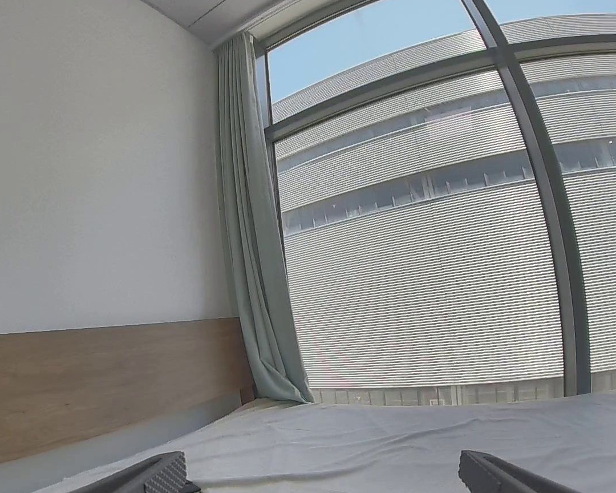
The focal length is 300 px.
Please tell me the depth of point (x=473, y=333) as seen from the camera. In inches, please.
46.1 inches

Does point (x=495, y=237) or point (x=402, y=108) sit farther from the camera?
point (x=402, y=108)

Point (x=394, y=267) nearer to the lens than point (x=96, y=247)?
no

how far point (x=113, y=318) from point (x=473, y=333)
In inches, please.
60.6 inches

